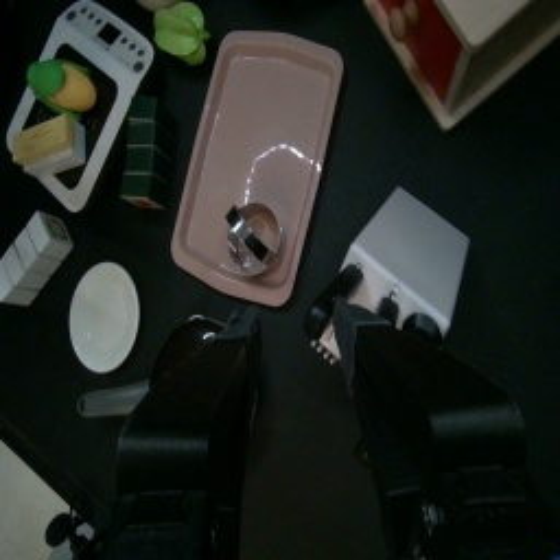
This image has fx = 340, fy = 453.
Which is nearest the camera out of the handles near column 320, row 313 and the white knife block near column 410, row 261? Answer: handles
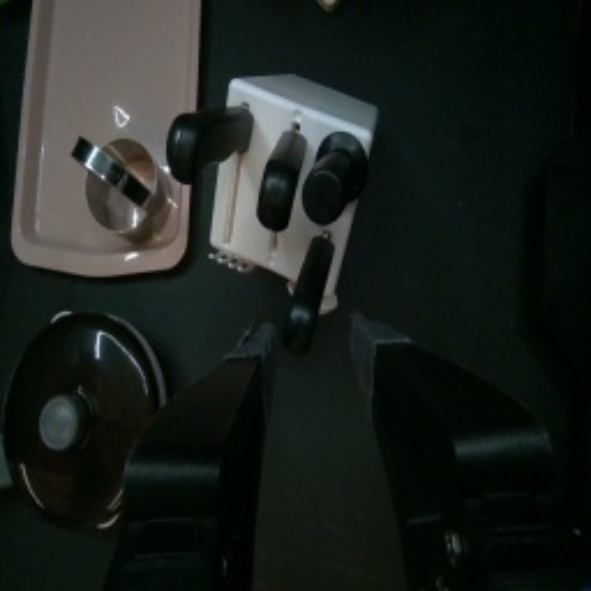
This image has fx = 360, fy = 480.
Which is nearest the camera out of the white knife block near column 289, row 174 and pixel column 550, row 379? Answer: white knife block near column 289, row 174
